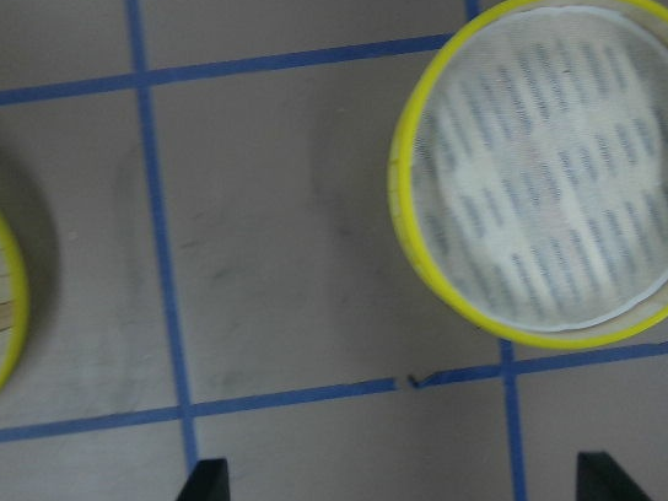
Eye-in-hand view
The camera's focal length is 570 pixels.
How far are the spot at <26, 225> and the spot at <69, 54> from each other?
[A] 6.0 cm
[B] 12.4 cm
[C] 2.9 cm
[B] 12.4 cm
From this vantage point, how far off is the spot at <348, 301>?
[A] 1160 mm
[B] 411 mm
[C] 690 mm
[B] 411 mm
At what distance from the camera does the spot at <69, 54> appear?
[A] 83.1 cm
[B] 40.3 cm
[B] 40.3 cm
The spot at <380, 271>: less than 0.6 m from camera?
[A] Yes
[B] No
[A] Yes
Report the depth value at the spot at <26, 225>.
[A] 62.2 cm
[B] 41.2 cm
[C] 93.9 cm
[B] 41.2 cm
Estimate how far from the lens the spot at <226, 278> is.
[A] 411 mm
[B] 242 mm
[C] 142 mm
[A] 411 mm
